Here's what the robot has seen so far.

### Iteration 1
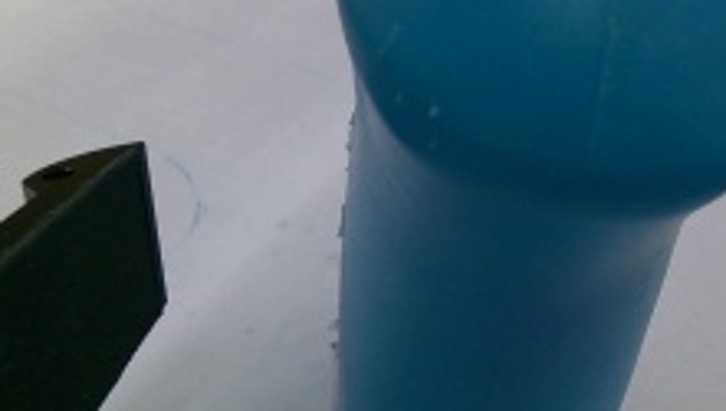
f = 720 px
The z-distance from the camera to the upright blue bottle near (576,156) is 5.8 cm.
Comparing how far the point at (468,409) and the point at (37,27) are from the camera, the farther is the point at (37,27).
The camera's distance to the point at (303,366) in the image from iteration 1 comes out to 20.8 cm.

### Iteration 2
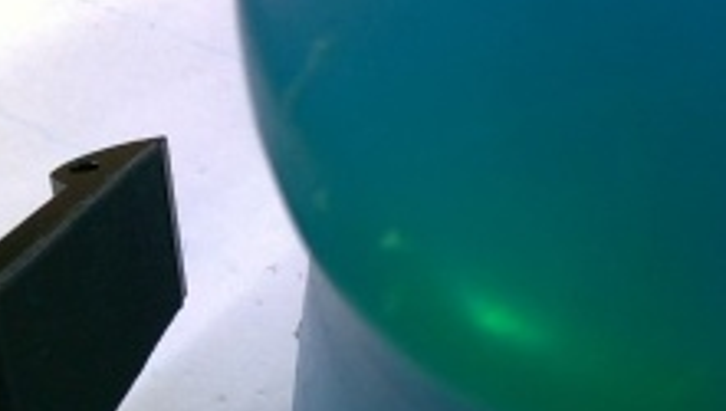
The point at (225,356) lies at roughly 19.4 cm from the camera.
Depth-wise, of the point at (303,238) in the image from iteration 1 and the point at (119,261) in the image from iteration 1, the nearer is the point at (119,261) in the image from iteration 1.

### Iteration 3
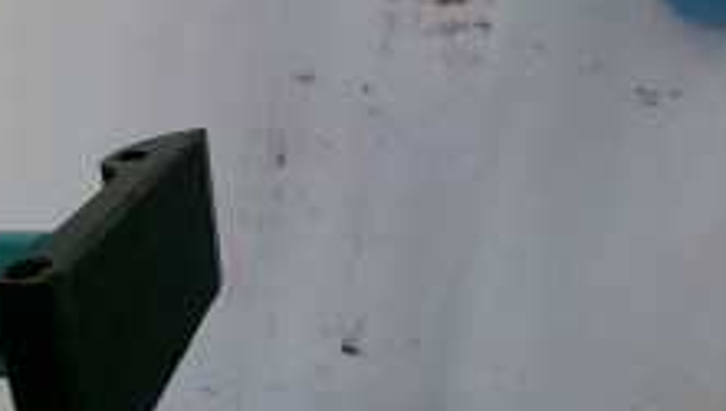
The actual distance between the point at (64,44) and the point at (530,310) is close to 20.3 cm.
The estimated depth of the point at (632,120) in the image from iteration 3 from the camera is 24.9 cm.
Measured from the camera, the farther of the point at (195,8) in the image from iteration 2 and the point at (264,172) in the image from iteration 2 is the point at (195,8) in the image from iteration 2.
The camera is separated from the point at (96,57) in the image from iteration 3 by 27.7 cm.
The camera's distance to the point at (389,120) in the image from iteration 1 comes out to 6.5 cm.
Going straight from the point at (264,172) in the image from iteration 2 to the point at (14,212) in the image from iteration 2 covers 7.5 cm.
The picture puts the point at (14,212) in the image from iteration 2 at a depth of 22.5 cm.
